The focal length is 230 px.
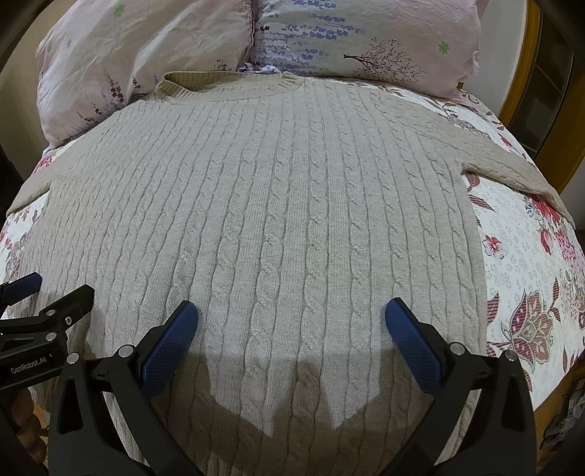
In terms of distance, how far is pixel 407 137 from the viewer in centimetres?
18.5

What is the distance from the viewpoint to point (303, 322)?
105mm

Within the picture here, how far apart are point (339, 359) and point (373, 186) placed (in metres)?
0.12

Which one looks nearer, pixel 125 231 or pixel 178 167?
pixel 125 231

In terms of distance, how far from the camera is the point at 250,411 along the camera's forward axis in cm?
8.2

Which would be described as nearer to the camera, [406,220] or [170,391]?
[170,391]

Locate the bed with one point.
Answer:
(519, 264)

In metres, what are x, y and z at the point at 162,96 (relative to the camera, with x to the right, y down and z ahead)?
(-0.203, -0.225, 0.252)

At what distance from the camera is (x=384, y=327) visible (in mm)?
102

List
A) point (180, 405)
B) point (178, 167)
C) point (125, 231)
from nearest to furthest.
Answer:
1. point (180, 405)
2. point (125, 231)
3. point (178, 167)

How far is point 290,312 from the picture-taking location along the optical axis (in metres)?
0.11

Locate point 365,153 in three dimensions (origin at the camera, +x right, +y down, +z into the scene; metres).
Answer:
(0.061, -0.072, 0.171)

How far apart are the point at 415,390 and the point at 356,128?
0.22 m

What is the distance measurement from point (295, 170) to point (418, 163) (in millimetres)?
108

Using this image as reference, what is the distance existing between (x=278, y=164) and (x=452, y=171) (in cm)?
15.5

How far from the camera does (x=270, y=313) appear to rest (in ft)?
0.35

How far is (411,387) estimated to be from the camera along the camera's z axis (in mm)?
84

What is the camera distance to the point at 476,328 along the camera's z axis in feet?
0.31
